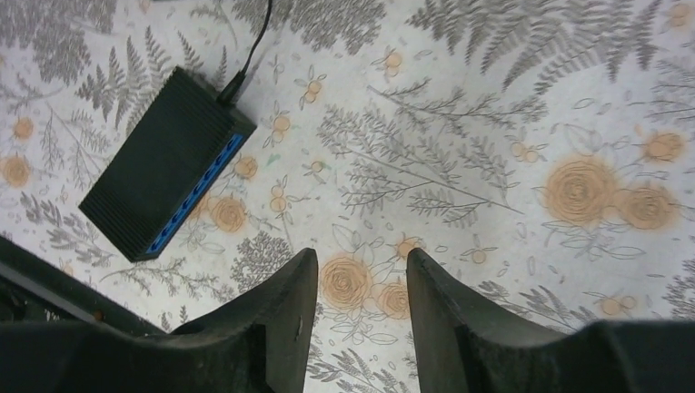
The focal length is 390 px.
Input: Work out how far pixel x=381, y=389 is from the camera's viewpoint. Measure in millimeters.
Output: 284 millimeters.
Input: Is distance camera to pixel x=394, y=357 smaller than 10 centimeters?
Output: No.
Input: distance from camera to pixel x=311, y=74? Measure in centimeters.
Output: The camera is 29.5 centimeters from pixel x=311, y=74.
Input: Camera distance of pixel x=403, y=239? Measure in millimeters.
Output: I'd estimate 279 millimeters.
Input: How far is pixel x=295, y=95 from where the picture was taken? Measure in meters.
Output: 0.298 meters, roughly.
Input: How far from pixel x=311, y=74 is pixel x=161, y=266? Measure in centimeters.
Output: Estimated: 19.8 centimeters.
